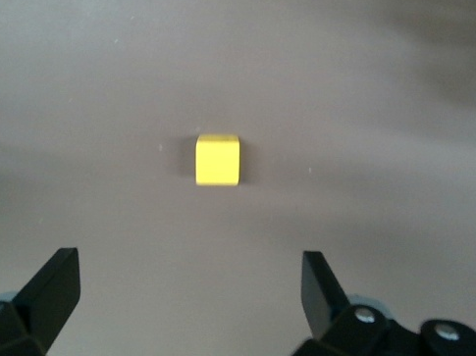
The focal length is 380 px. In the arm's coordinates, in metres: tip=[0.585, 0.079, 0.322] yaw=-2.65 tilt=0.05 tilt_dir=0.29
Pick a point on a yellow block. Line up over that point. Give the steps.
Yellow block: pixel (218, 152)
Spot straight below the gripper: (220, 149)
Offset right in the image ≈ -0.003 m
Offset up in the image ≈ -0.003 m
Image right, in the arm's axes = (cos(yaw), sin(yaw)) = (cos(-2.65), sin(-2.65)) = (-0.882, -0.472)
Image up, in the arm's axes = (-sin(yaw), cos(yaw)) = (0.472, -0.882)
Move = offset right × image right + offset up × image up = -0.003 × (-0.882, -0.472) + (-0.003) × (0.472, -0.882) = (0.001, 0.004) m
Target = tip + move = (0.585, 0.079) + (0.001, 0.004) = (0.586, 0.083) m
Length of the move = √(0.001² + 0.004²) = 0.004 m
Lined up before moving (within 0.02 m)? 0.004 < 0.02, so yes
